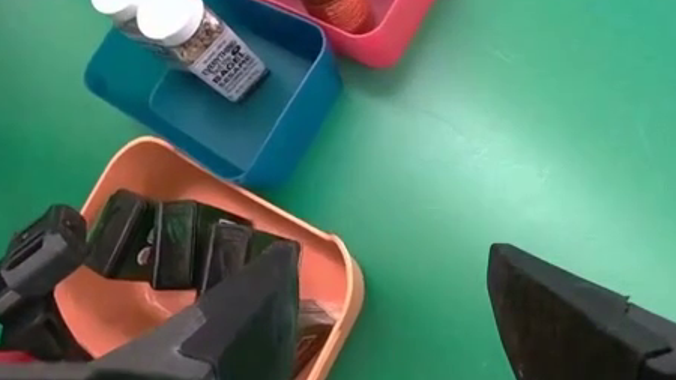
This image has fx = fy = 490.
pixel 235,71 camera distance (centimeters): 38.7
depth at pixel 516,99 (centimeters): 35.1
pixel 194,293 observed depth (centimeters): 39.3
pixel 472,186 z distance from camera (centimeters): 34.8
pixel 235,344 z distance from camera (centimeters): 6.8
